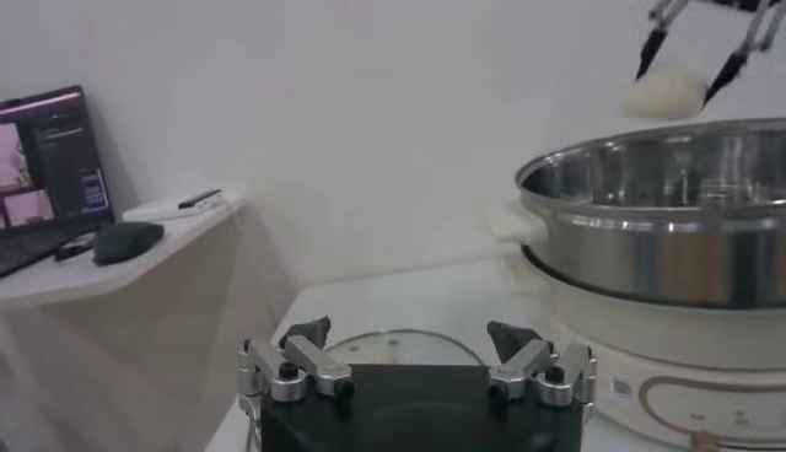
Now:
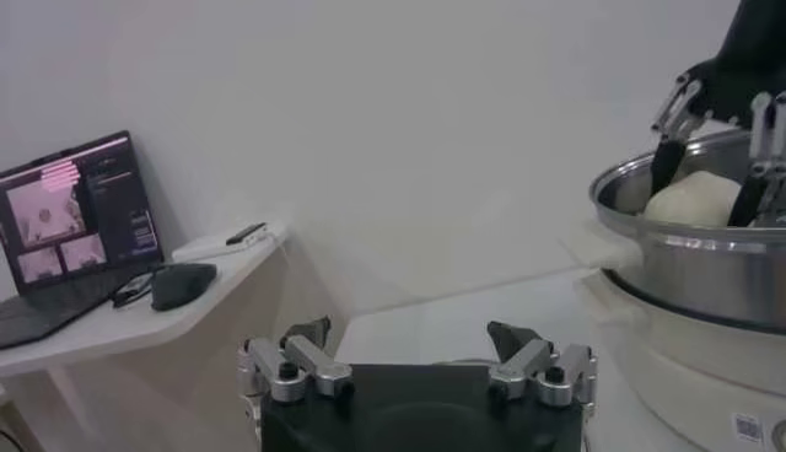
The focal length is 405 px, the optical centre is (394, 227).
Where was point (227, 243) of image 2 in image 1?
[179, 207]
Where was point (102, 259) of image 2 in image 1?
[49, 216]
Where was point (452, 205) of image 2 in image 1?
[404, 185]
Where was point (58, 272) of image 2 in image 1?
[1, 226]
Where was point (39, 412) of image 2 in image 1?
out of view
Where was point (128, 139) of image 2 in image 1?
[80, 94]
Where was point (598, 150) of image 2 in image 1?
[544, 141]
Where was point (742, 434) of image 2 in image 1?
[617, 392]
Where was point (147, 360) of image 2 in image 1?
[95, 321]
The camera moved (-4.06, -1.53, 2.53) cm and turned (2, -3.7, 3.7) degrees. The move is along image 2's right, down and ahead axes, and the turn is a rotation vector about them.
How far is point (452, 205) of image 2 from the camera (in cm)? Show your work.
Same point in image 1: (404, 185)
Lens distortion: small
Corrected for the turn = (404, 185) rotated by (-2, 3.7, -3.7) degrees = (428, 198)
Parallax in x = 428 - 452 = -24 px
Pixels from centre = 428 - 394 = 34 px
Depth = (focal length · move right - pixels from centre · move ahead) / parallax = (405 · (-4.06) - 34 · 2.53) / (-24) = (-1644.3 - 86.02) / (-24) = -1730.32 / (-24) = 72.1 cm
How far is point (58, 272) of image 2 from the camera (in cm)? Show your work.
Same point in image 1: (1, 226)
Lens distortion: small
Corrected for the turn = (1, 226) rotated by (-2, 3.7, -3.7) degrees = (49, 263)
Parallax in x = 49 - 58 = -9 px, too small to triangulate
Depth ≈ 80.3 cm
